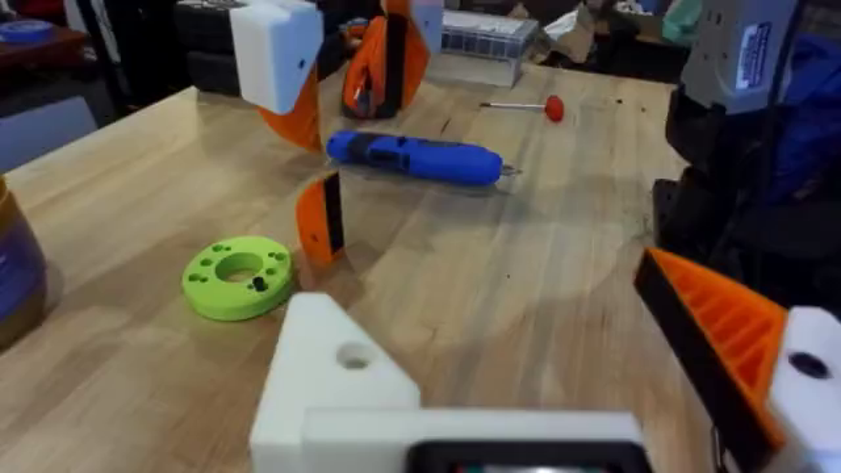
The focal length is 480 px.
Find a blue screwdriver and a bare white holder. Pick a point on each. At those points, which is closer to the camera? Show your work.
Blue screwdriver: pixel (414, 157), depth ≈ 53.6 cm
Bare white holder: pixel (335, 382), depth ≈ 11.9 cm
Comparison: 11.9 < 53.6
Closer to the camera: bare white holder
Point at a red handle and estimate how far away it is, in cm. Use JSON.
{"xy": [552, 108], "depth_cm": 71.0}
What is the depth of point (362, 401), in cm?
11.4
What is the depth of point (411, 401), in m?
0.12
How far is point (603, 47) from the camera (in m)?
1.64
